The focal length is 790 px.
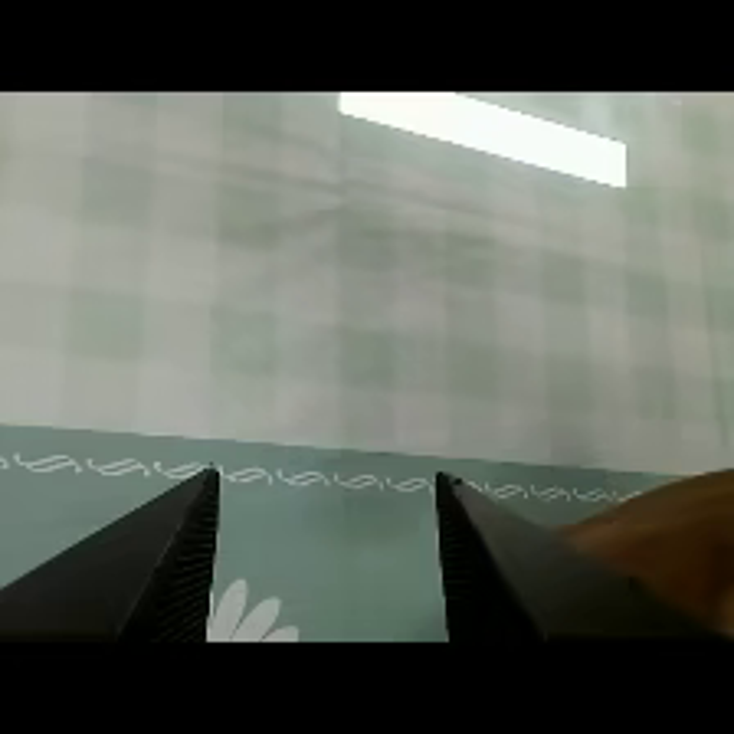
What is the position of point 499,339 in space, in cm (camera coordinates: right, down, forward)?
(10.5, -2.7, 52.7)

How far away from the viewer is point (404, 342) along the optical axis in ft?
1.631

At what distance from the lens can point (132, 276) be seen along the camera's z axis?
0.437 m

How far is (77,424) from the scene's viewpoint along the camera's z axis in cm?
40.8

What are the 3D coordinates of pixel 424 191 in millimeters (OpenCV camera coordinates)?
(55, -127, 531)

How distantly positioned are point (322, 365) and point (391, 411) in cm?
5.2

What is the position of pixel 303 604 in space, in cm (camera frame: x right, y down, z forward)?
(-2.1, 12.4, 43.4)

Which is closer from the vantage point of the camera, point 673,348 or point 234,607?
point 234,607

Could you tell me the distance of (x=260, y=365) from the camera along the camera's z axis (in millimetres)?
456

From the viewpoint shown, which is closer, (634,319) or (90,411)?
(90,411)

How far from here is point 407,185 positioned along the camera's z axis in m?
0.527

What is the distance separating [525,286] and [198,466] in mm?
262

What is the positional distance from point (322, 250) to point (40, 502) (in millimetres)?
220

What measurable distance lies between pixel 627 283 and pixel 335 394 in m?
0.257

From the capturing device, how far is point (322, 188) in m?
0.500

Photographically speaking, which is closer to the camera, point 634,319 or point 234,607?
point 234,607

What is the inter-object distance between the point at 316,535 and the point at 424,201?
235 mm

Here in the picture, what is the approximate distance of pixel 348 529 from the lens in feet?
1.492

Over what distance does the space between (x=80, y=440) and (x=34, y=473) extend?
2.7 centimetres

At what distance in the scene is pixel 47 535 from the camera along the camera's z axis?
1.275 feet

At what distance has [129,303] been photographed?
43.3cm
